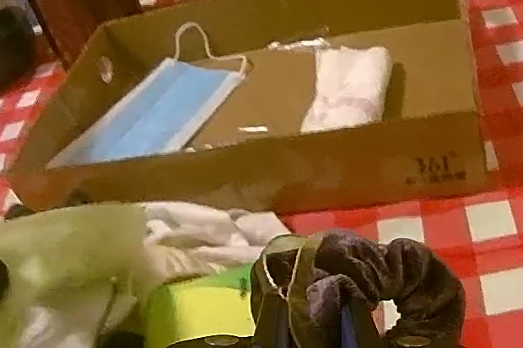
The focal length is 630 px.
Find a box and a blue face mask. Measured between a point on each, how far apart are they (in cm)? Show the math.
Box: at (406, 7), depth ≈ 53.1 cm
Blue face mask: at (176, 99), depth ≈ 54.9 cm
Offset across the image ≈ 21.6 cm
Depth offset = 54.9 - 53.1 = 1.8 cm
Distance = √(offset across the image² + depth offset²) = √(21.6² + 1.8²) = 21.7 cm
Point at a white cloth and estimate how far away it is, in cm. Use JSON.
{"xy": [349, 76], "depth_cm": 47.1}
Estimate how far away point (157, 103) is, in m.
0.548
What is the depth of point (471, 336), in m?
0.313
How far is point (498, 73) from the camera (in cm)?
46.5
